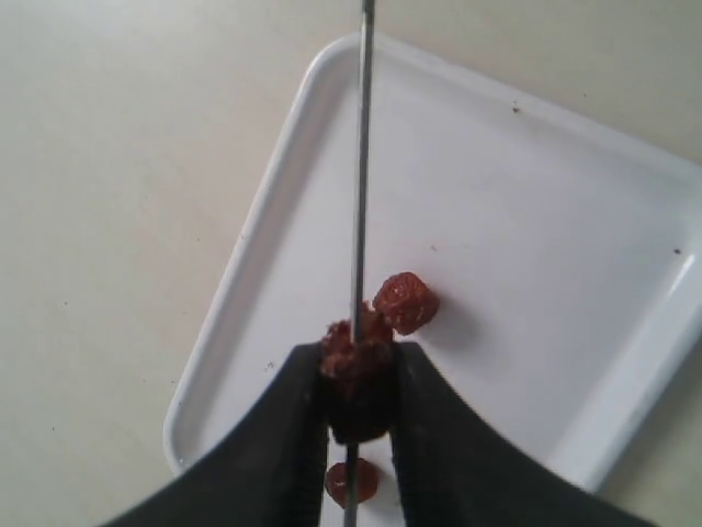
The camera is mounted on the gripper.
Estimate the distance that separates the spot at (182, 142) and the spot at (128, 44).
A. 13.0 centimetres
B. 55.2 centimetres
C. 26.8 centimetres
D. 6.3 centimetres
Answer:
D. 6.3 centimetres
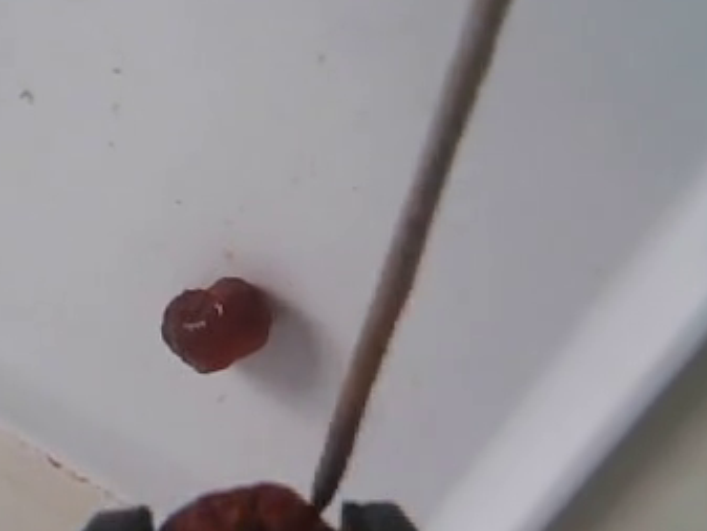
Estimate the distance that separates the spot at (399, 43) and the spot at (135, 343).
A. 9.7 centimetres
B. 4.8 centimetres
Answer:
A. 9.7 centimetres
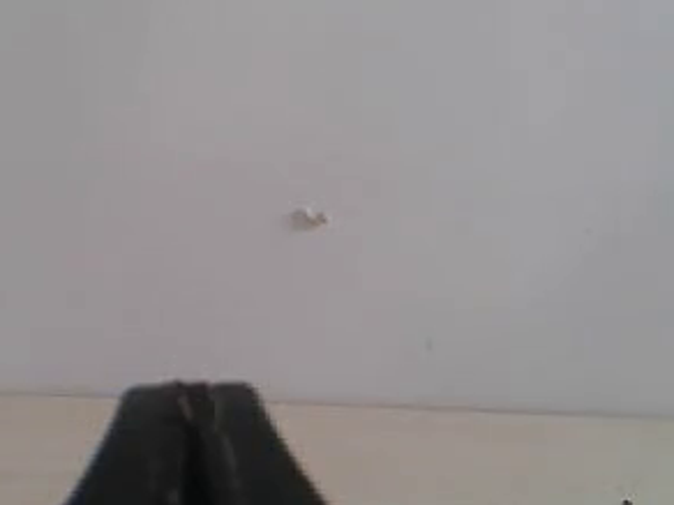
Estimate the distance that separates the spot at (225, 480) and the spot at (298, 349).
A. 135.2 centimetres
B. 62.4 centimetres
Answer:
B. 62.4 centimetres
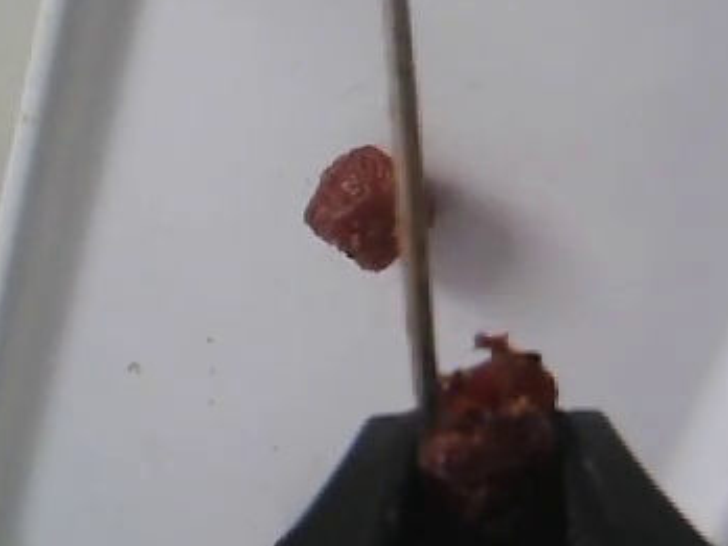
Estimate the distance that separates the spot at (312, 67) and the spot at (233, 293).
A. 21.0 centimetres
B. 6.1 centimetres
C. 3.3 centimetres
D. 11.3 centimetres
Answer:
B. 6.1 centimetres
